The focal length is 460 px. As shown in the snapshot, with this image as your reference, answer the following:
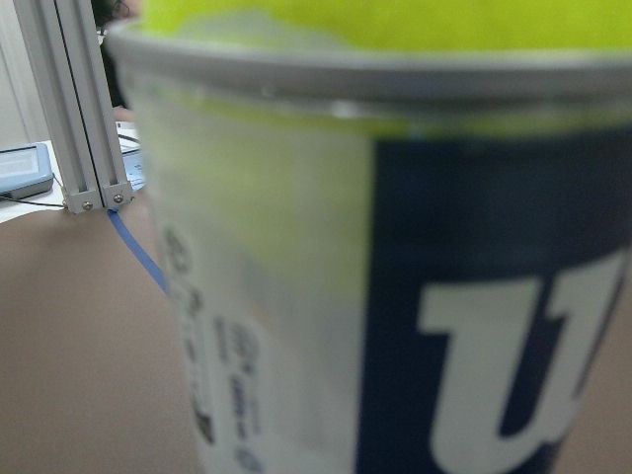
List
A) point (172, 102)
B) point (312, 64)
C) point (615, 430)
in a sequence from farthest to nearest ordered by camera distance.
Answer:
point (615, 430) > point (172, 102) > point (312, 64)

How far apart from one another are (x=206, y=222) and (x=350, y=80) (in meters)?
0.062

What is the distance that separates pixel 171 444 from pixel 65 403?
7.9cm

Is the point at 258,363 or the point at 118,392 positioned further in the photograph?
the point at 118,392

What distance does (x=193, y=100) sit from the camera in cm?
15.7

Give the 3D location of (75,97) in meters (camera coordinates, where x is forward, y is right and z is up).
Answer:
(0.453, -0.238, 0.140)

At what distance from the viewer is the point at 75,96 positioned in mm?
452

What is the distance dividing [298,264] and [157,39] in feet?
0.396

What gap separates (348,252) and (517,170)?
0.053m

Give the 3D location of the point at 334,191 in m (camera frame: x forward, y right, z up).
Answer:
(0.120, 0.005, 0.013)

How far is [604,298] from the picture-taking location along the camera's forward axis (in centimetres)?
18.8

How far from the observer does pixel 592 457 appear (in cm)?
24.9

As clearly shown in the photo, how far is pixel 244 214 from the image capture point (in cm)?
13.0

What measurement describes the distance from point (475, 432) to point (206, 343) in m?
0.088

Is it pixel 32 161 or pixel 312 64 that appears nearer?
pixel 312 64

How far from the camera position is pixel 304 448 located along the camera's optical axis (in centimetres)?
13.3

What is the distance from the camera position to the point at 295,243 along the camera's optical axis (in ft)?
0.400

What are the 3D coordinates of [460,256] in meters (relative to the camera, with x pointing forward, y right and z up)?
(0.124, 0.039, -0.005)

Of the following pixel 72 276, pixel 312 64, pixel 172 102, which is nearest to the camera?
pixel 312 64

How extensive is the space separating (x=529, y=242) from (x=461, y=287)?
27 millimetres

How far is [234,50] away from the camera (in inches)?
6.14

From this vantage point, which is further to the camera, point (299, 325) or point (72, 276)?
point (72, 276)

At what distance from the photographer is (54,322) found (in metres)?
0.346
